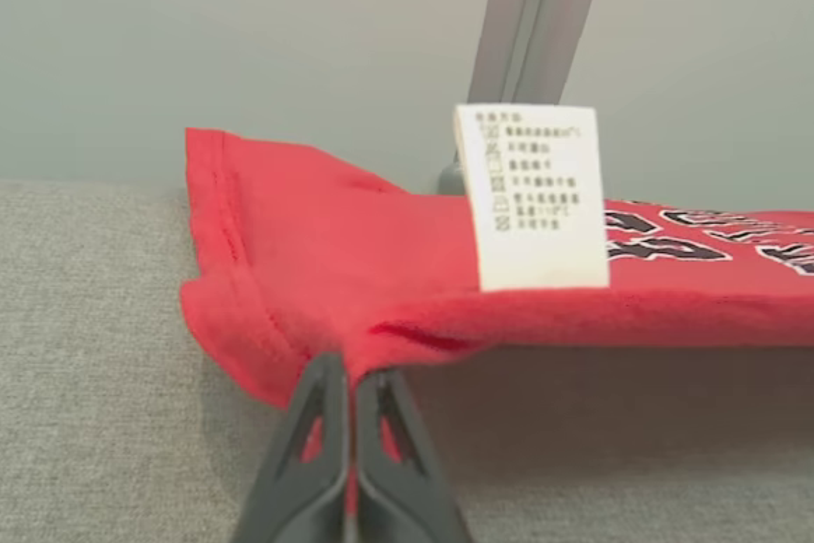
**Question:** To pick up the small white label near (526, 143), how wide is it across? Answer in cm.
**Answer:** Approximately 2.1 centimetres.

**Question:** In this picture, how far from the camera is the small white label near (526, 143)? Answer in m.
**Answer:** Approximately 0.103 metres.

